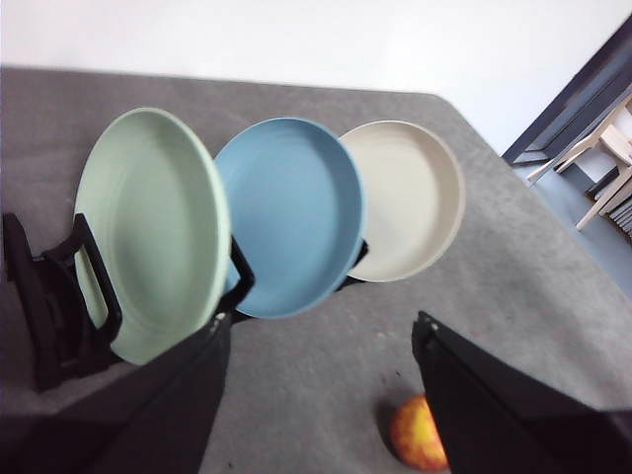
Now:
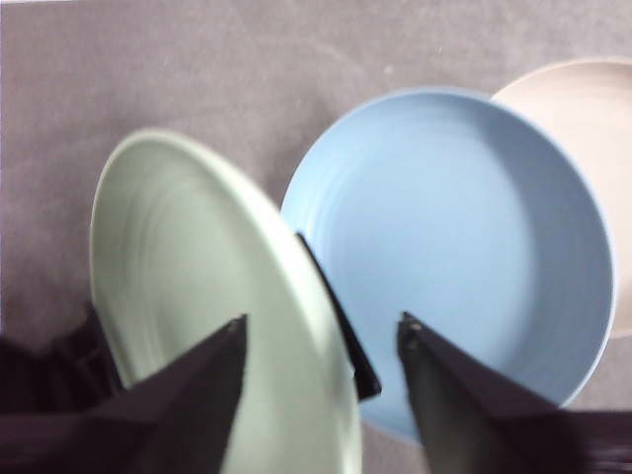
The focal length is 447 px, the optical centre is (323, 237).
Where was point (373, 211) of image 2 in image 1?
[258, 190]
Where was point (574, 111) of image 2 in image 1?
[380, 152]
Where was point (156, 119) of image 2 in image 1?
hidden
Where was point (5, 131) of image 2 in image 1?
[9, 139]
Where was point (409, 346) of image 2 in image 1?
on the gripper
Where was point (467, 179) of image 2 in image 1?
[307, 167]
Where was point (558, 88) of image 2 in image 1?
[369, 138]
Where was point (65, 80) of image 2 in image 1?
[52, 114]
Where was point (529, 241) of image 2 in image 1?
[336, 194]
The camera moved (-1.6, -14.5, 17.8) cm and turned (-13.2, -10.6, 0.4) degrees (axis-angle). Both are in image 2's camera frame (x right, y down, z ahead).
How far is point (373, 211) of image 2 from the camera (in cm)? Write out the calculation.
In image 1: (258, 190)
Lens distortion: small
Without the rotation = (258, 190) rotated by (13.2, 10.6, -0.4) degrees = (340, 82)
Parallax in y = 82 - 211 = -129 px
Pixels from centre = 82 - 237 = -155 px
Depth = (focal length * move down - pixels from centre * move ahead) / parallax = (447 * (-14.5) - (-155) * 17.8) / (-129) = (-6481.5 - (-2759)) / (-129) = -3722.5 / (-129) = 28.9 cm
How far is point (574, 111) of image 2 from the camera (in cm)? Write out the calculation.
In image 1: (380, 152)
Lens distortion: small
Without the rotation = (380, 152) rotated by (13.2, 10.6, -0.4) degrees = (474, 31)
Parallax in x = 474 - 574 = -100 px
Pixels from centre = 474 - 323 = 151 px
Depth = (focal length * move right - pixels from centre * move ahead) / parallax = (447 * (-1.6) - 151 * 17.8) / (-100) = (-715.2 - 2687.8) / (-100) = -3403 / (-100) = 34.0 cm
